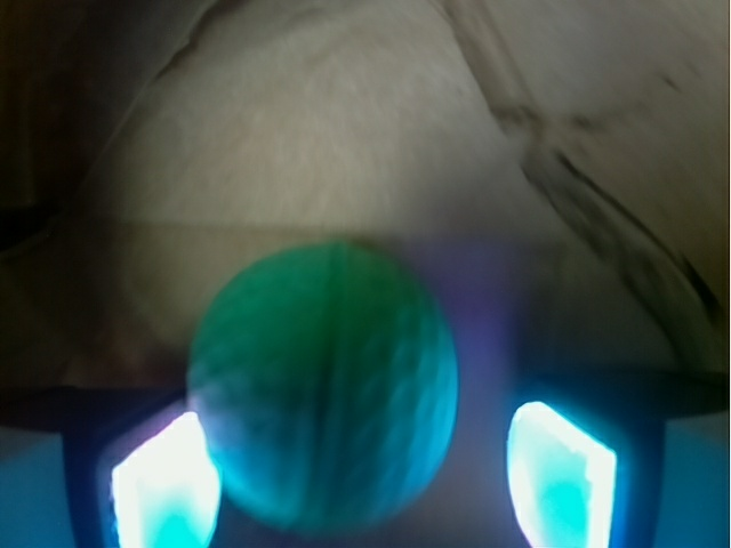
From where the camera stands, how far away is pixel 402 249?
3.65 inches

